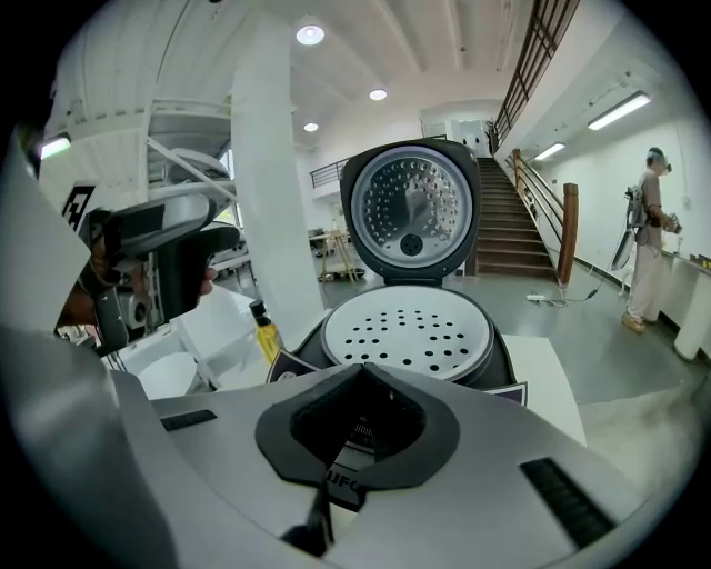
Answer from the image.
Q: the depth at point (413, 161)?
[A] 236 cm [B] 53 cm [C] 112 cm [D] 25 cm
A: D
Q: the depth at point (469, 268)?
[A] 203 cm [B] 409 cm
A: A
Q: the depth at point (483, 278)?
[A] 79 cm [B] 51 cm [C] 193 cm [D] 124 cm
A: C
